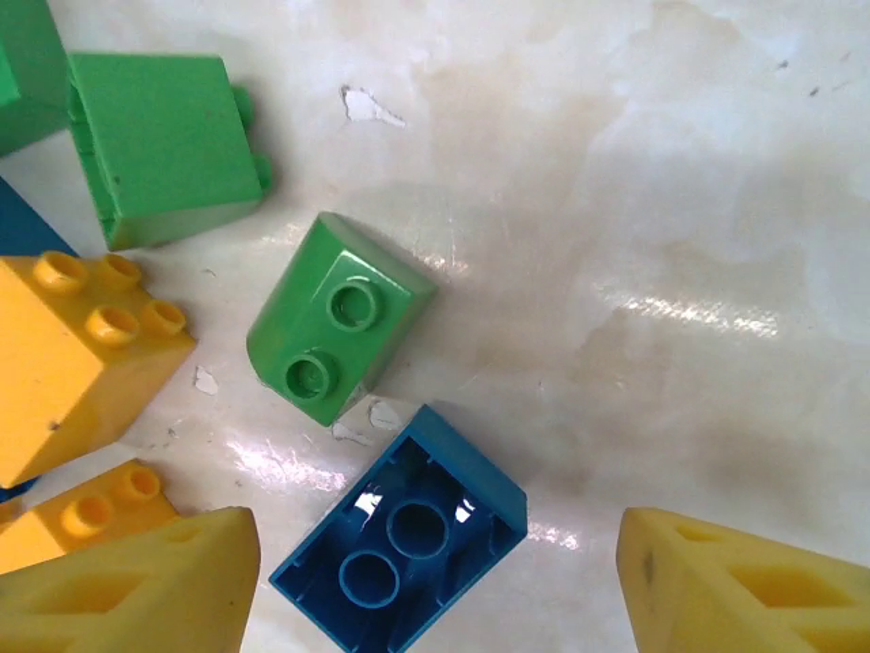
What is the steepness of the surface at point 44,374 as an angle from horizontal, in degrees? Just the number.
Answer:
3
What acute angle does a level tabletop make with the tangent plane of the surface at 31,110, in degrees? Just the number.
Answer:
84
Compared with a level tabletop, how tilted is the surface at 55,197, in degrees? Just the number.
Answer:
0
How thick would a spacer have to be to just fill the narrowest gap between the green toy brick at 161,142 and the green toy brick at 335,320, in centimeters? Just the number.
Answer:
1.4
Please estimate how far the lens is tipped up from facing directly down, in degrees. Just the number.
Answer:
11
